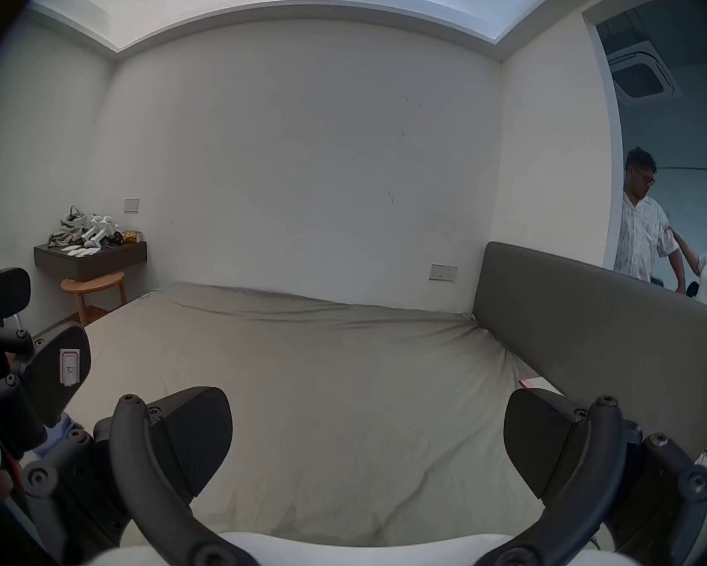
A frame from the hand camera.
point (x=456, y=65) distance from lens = 1073 mm
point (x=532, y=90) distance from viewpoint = 837 mm
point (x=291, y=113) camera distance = 1159 mm
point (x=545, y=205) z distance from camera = 904 mm
